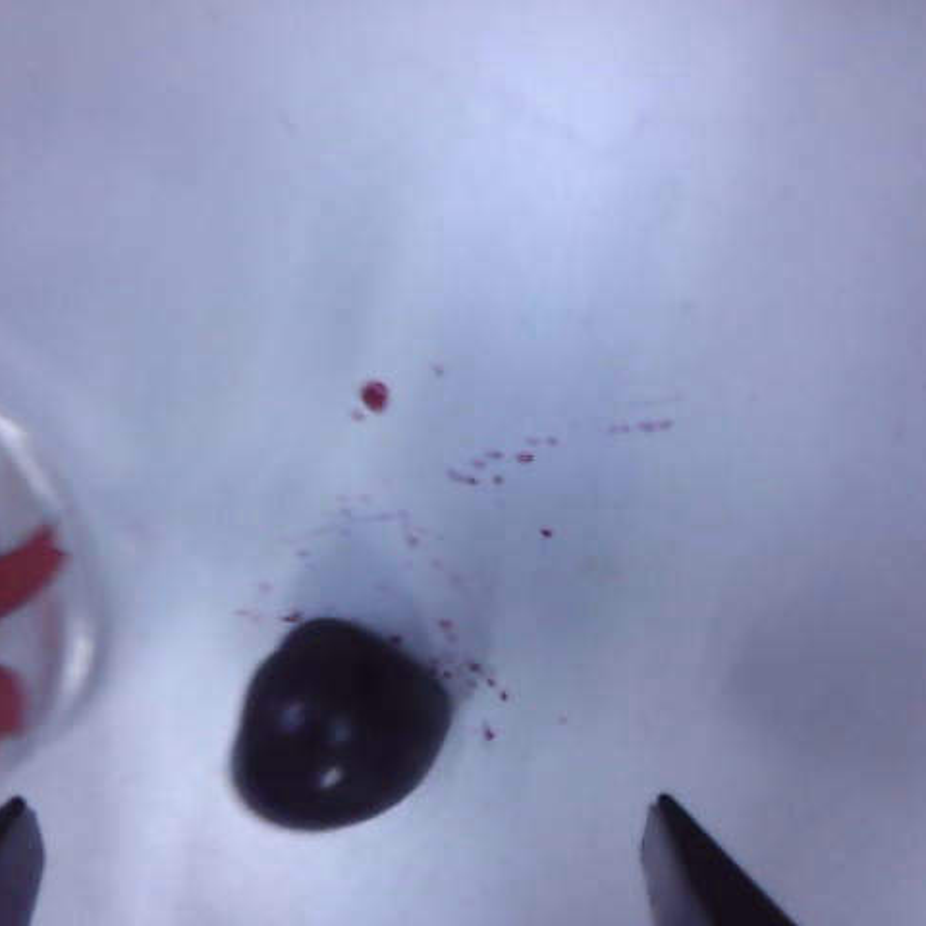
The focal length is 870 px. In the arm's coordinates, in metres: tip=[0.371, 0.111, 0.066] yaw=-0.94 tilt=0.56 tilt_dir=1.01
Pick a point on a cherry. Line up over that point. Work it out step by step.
Cherry: pixel (338, 724)
Spot straight below the gripper: (380, 753)
Gap right in the image ≈ -0.005 m
Gap up in the image ≈ 0.004 m
Image right, in the arm's axes = (cos(yaw), sin(yaw)) = (cos(-0.94), sin(-0.94)) = (0.590, -0.808)
Image up, in the arm's axes = (-sin(yaw), cos(yaw)) = (0.808, 0.590)
Move = gap right × image right + gap up × image up = -0.005 × (0.590, -0.808) + 0.004 × (0.808, 0.590) = (0.000, 0.006) m
Goal = tip + move = (0.371, 0.111) + (0.000, 0.006) = (0.371, 0.117) m
Length of the move = √(0.000² + 0.006²) = 0.006 m
Already lined up (within 0.02 m)? 0.006 < 0.02, so yes
